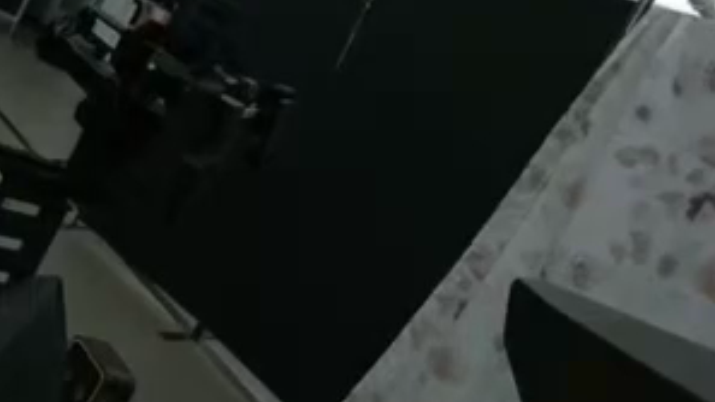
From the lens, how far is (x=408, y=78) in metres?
3.097

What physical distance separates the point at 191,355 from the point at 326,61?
133.6cm

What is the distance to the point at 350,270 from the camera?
3040mm

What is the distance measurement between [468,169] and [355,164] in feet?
1.517

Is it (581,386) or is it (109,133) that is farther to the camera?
(109,133)

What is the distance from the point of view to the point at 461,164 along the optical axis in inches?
115.35

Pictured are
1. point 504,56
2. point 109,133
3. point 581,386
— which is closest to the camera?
point 581,386

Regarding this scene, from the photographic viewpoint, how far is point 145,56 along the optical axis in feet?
2.791

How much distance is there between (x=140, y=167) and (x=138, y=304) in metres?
2.479

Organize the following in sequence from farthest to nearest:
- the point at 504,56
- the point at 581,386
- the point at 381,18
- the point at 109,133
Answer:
1. the point at 381,18
2. the point at 504,56
3. the point at 109,133
4. the point at 581,386

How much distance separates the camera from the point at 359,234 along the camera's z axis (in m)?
3.056

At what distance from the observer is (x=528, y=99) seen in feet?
9.371

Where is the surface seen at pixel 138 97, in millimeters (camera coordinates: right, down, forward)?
(-249, -118, 859)

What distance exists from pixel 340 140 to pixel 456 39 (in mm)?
591

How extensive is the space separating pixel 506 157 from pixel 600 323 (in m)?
2.804

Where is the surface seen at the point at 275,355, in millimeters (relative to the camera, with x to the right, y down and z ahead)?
(-337, 620, 3146)

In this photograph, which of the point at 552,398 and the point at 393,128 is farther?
the point at 393,128

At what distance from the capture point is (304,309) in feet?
10.217

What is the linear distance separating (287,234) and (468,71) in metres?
0.959

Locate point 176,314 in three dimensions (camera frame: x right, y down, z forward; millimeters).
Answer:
(-801, 501, 3383)

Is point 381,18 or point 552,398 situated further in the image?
point 381,18

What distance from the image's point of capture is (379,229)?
3.023 meters

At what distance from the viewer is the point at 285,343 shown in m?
3.127
